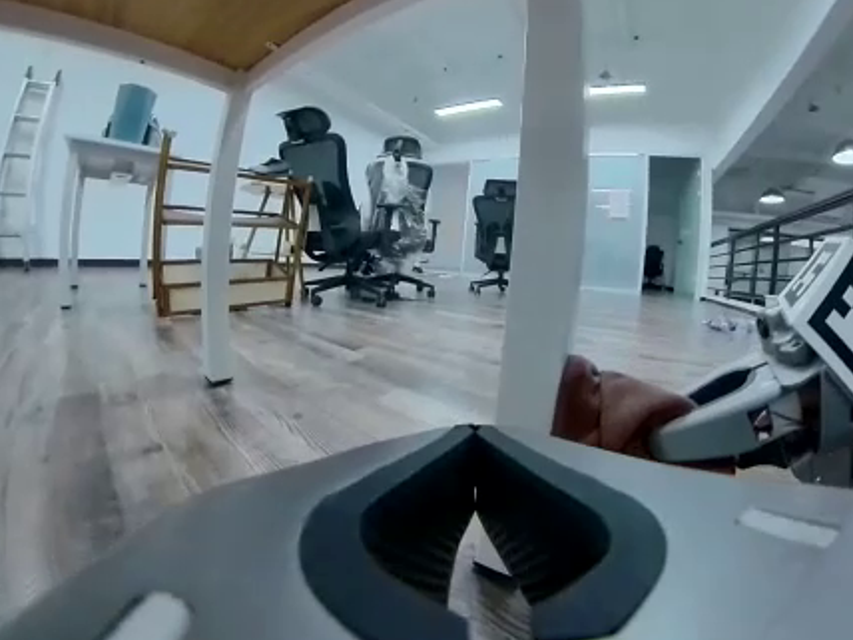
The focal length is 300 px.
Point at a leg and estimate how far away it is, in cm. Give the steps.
Location: (547, 178)
Edge pixels: (518, 175), (587, 180)
Size in the image = √((587 - 518)² + (180 - 175)²) = 69 px
Actual size ≈ 5.5 cm
Distance = focal length · actual size / size in the image = 300 · 5.5 / 69 = 23.9 cm
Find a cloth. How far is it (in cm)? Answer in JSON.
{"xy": [606, 405], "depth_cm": 20.2}
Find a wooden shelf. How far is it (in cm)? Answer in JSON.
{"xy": [262, 294], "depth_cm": 131.0}
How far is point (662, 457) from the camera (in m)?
0.17
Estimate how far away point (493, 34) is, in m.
3.64
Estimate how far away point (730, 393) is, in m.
0.19
